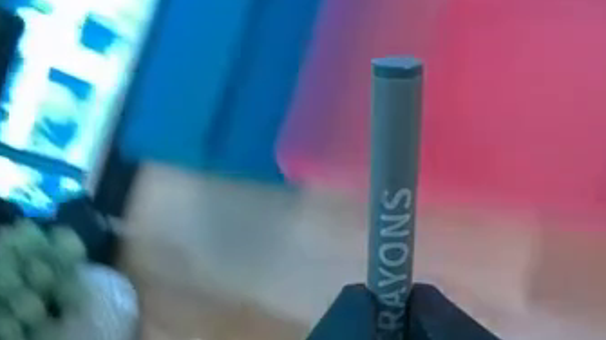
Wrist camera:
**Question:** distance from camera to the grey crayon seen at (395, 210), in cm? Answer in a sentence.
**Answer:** It's about 9.2 centimeters away.

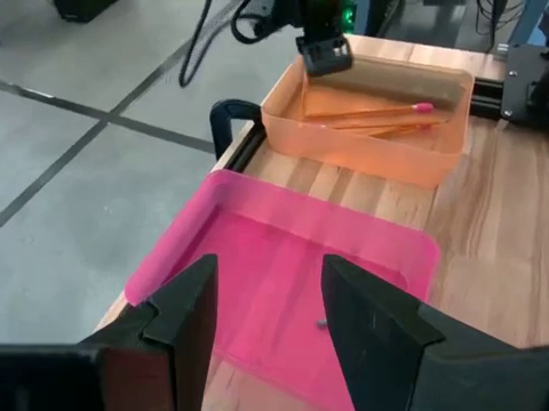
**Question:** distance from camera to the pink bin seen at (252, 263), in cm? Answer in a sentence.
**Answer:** It's about 43.2 centimeters away.

